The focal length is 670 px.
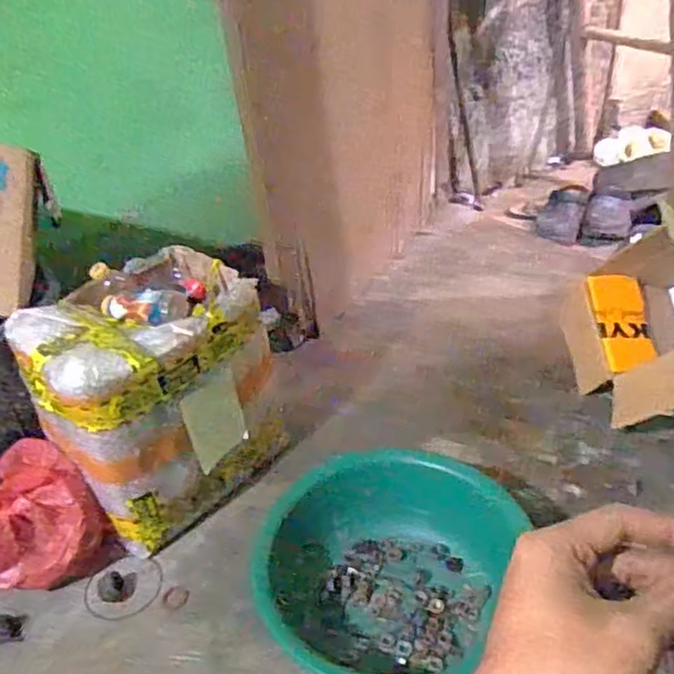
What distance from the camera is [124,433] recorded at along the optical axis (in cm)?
91.1

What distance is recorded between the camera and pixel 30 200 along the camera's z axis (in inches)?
40.75

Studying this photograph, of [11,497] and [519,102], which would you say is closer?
[11,497]

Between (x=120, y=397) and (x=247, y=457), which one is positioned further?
(x=247, y=457)

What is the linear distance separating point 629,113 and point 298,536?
184.2 cm

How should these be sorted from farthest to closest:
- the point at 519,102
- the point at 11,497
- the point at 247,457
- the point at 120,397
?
1. the point at 519,102
2. the point at 247,457
3. the point at 11,497
4. the point at 120,397

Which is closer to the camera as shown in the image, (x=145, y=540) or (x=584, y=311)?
(x=145, y=540)

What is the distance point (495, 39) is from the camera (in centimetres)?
189.1

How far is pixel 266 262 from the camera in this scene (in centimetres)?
135.7

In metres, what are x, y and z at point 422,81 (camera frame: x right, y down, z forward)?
(0.201, -0.604, 1.604)

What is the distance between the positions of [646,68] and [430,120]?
3.339ft

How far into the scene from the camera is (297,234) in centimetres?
135.5

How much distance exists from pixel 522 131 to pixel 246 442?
1.473m

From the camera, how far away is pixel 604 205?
1.758 m

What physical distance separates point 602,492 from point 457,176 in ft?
3.900

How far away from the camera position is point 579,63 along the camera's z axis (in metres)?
2.031

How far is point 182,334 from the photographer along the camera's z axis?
929 millimetres

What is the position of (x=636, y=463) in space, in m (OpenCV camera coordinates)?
(0.455, 0.192, 1.029)

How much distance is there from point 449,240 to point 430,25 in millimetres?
498

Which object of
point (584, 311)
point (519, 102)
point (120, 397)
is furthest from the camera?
point (519, 102)

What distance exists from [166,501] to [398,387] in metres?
0.494

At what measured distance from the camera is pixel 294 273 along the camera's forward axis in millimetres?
1375

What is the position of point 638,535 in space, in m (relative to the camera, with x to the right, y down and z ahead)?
(0.143, 0.094, 0.321)
